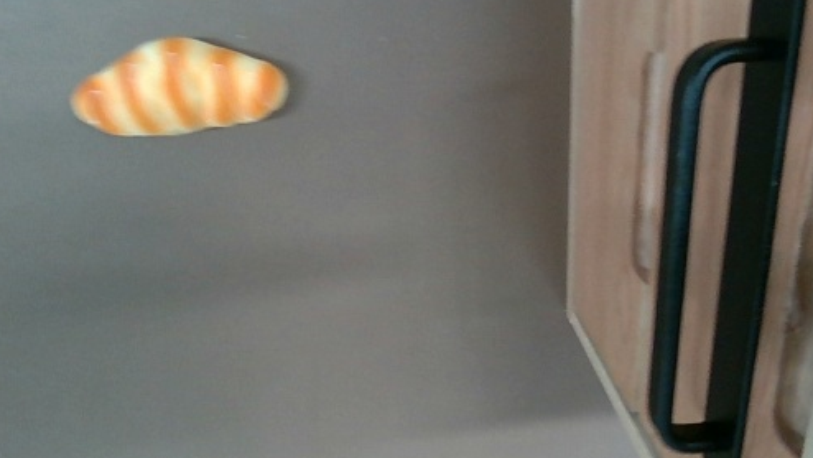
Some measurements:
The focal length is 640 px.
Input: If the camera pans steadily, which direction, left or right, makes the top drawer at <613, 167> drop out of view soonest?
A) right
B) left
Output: B)
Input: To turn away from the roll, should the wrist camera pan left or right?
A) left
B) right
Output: B)
